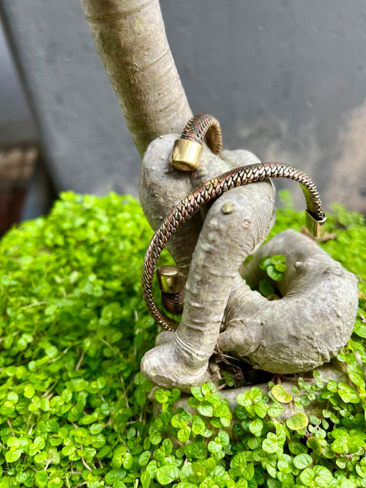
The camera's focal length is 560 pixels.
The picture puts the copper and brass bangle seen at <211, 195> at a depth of 17.5 cm.
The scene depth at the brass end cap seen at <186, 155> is 17.8 cm.
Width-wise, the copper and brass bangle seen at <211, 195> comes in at 5.8 cm.
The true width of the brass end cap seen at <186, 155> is 1.1 cm.
